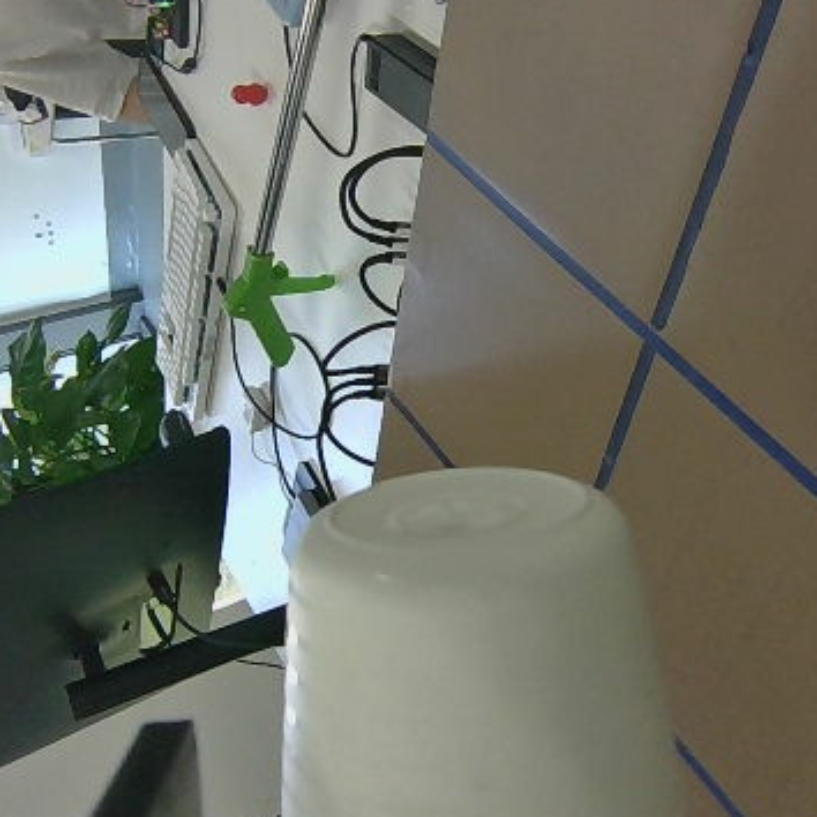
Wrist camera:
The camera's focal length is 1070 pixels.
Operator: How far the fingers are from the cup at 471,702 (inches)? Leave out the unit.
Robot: 0.6
